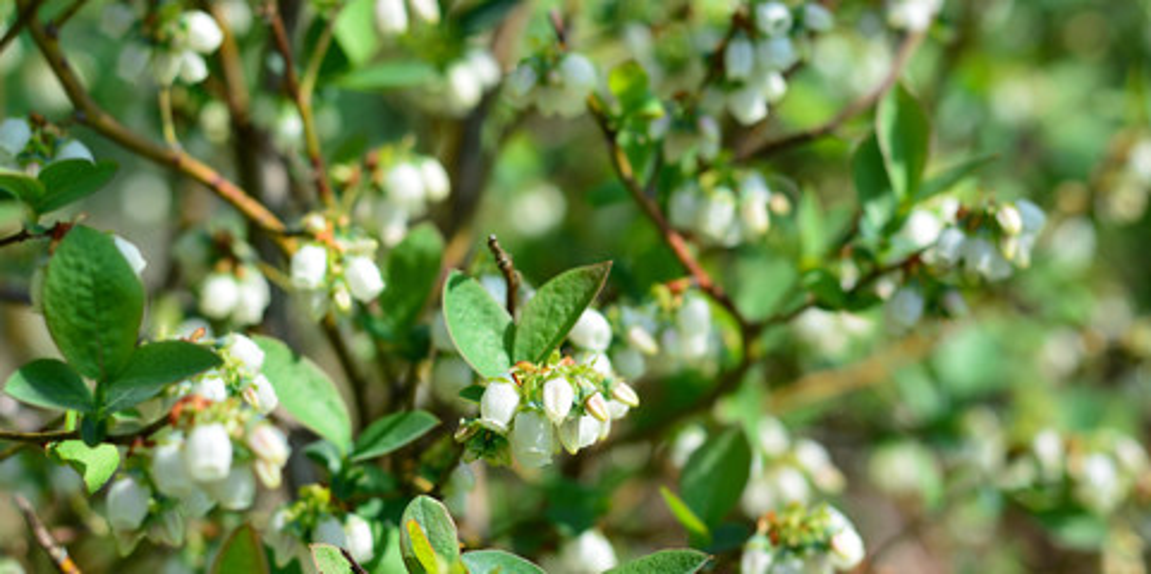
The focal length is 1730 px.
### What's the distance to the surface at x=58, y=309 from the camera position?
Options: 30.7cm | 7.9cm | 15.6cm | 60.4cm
30.7cm

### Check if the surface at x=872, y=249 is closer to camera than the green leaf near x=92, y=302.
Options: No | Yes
No

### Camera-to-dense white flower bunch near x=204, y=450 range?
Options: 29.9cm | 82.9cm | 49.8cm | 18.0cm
29.9cm

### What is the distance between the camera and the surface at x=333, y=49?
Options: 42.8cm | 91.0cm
42.8cm

